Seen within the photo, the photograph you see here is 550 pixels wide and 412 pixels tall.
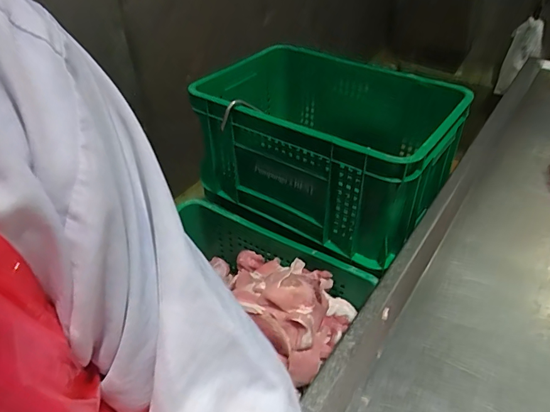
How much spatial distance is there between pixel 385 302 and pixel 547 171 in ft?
2.165

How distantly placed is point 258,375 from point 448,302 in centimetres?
45.7

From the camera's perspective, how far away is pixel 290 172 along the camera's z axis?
0.829 meters

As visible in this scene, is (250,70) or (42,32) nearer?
(42,32)

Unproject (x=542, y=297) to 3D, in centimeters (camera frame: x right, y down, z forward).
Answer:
(44.6, 15.2, 69.3)

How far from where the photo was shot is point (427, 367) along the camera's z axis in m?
0.589

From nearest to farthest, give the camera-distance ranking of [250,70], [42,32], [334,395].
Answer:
[42,32] → [334,395] → [250,70]

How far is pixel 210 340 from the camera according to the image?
30.0 cm

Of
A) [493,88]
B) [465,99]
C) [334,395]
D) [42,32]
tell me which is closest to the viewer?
[42,32]

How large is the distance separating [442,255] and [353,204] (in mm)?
185

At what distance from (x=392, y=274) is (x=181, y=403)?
475 mm

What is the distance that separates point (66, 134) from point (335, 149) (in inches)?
21.75

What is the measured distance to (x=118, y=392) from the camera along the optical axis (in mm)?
294

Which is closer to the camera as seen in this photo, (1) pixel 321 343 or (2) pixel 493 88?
(1) pixel 321 343

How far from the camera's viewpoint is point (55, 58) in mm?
208

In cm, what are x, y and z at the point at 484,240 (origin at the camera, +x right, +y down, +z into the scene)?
(40.8, 6.8, 81.1)

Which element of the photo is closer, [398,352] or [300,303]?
[398,352]

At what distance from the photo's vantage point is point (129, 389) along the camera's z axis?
296 millimetres

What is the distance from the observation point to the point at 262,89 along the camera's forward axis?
1074 millimetres

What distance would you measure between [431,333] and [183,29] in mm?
1018

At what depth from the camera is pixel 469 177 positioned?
1004 mm

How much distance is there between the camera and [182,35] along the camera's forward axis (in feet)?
3.895

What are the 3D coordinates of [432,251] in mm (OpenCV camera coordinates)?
(286, 82, 753)
